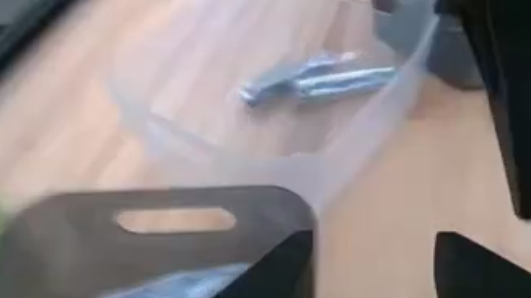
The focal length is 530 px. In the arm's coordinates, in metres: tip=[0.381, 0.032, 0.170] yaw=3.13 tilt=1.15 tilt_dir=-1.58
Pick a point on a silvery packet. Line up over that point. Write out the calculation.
Silvery packet: pixel (308, 69)
Where the gripper would land: below the picture
Error right in the picture: about -0.028 m
Error up in the picture: about 0.282 m
Picture right, in the arm's axes = (cos(yaw), sin(yaw)) = (cos(3.13), sin(3.13)) = (-1.000, 0.012)
Picture up, in the arm's axes = (-sin(yaw), cos(yaw)) = (-0.012, -1.000)
Move = error right * picture right + error up * picture up = -0.028 * (-1.000, 0.012) + 0.282 * (-0.012, -1.000) = (0.025, -0.282) m
Target = tip + move = (0.381, 0.032) + (0.025, -0.282) = (0.406, -0.250) m
Distance to move = sqrt(0.025^2 + (-0.282)^2) = 0.283 m
Lined up already (within 0.02 m)? 0.283 >= 0.02, so no
